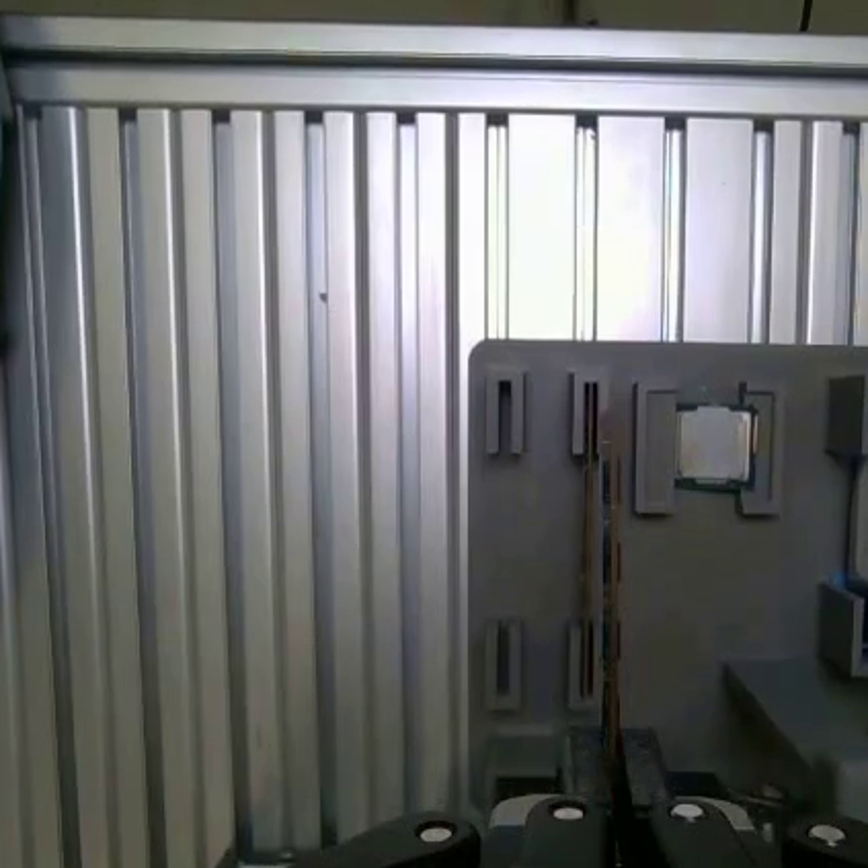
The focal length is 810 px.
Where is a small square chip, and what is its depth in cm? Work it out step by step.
Pixel: (715, 442)
Endpoints: (714, 407), (714, 485)
Apparent size = 485 - 407 = 78 px
True size: about 3.4 cm
Distance from the camera = focal length * true size / apparent size = 810 * 3.4 / 78 = 35.3 cm
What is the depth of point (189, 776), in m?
0.369
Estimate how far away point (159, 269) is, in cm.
34.9
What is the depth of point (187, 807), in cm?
37.0
